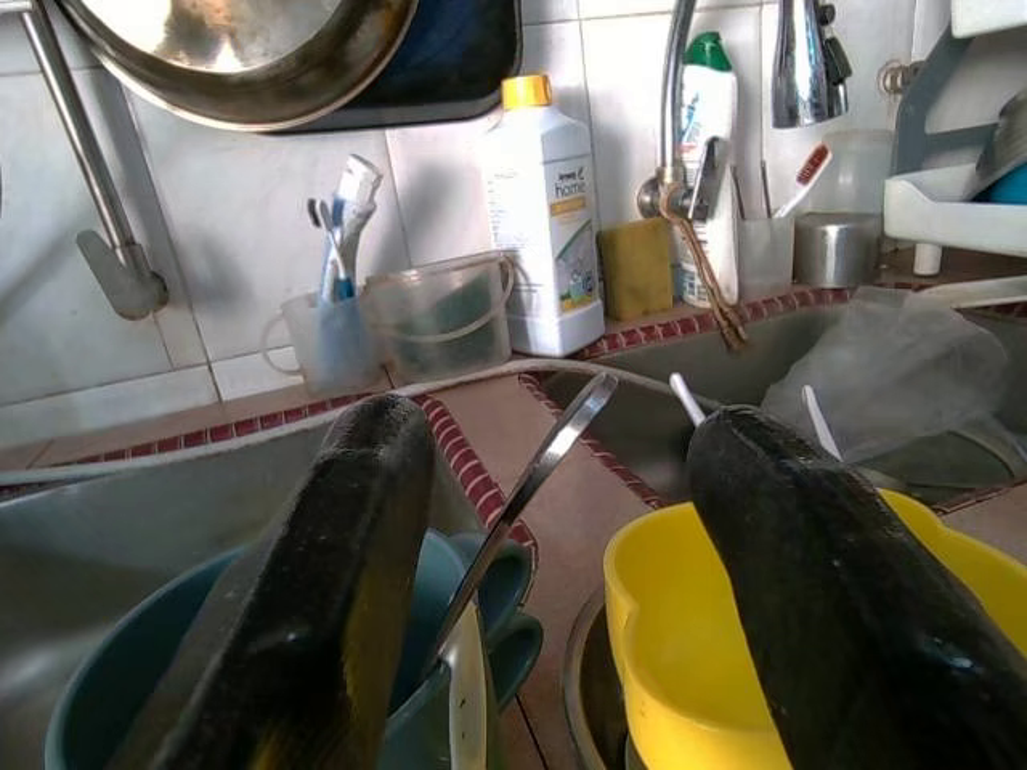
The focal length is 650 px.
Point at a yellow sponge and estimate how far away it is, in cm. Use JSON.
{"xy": [636, 247], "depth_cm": 63.3}
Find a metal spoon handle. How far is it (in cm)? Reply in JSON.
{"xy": [568, 425], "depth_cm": 12.3}
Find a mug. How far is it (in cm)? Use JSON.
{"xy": [113, 685], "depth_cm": 14.1}
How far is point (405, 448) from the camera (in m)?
0.084
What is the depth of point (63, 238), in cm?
50.7
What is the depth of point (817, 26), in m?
0.438
